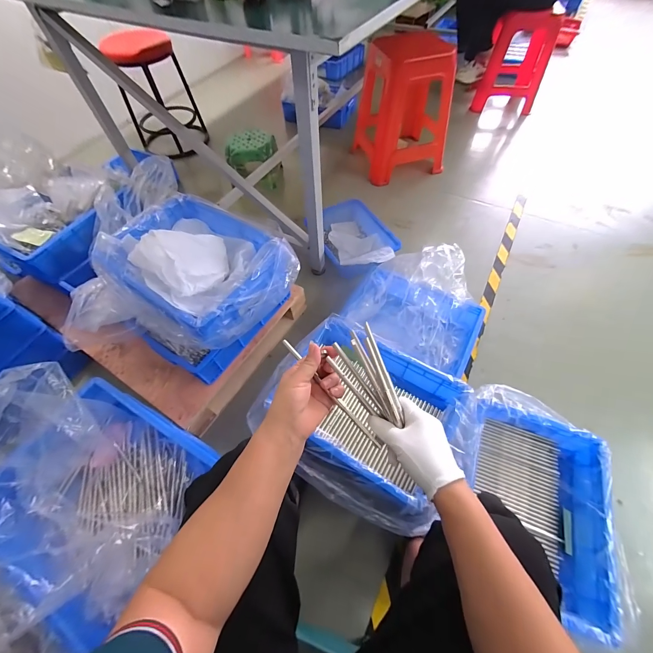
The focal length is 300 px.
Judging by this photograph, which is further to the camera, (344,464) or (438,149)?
(438,149)

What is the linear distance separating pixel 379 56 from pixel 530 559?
5.648 feet

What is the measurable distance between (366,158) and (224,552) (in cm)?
169.9

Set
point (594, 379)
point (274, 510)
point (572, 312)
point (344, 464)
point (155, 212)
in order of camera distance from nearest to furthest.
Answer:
point (274, 510)
point (344, 464)
point (155, 212)
point (594, 379)
point (572, 312)

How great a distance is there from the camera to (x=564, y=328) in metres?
1.052

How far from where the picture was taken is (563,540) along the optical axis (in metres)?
0.690

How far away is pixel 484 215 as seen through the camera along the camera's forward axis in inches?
56.07

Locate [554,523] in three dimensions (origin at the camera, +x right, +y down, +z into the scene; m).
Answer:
(0.540, 0.468, 0.714)

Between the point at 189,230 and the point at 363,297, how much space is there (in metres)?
0.591

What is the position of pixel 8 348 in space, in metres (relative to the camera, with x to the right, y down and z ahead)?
(-0.863, 0.058, 0.816)

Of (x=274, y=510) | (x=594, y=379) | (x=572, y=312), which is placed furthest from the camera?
(x=572, y=312)

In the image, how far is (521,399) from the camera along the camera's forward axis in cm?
83.6

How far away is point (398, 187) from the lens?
1.561 meters

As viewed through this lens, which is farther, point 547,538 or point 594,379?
point 594,379

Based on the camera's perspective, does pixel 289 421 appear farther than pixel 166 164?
No

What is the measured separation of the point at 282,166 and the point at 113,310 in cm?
121.4

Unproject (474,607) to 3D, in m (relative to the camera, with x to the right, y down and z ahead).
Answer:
(0.146, 0.278, 0.298)

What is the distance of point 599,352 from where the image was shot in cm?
93.7

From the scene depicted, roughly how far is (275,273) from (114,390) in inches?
17.90

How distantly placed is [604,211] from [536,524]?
1.599 m

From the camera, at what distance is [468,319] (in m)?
1.013

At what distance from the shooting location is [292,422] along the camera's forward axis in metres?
0.373

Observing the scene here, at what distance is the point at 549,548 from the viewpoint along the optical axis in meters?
0.692
